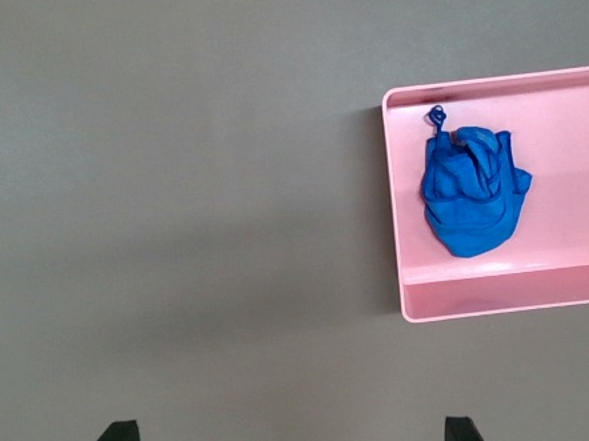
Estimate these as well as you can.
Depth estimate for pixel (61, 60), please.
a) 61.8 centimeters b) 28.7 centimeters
a)
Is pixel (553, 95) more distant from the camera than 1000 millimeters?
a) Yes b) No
b)
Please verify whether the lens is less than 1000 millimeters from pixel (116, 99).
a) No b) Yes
b)
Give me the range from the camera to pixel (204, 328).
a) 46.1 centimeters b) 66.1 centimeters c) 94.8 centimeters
b)
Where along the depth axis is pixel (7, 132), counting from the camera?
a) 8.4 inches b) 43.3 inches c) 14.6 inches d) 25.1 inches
d)
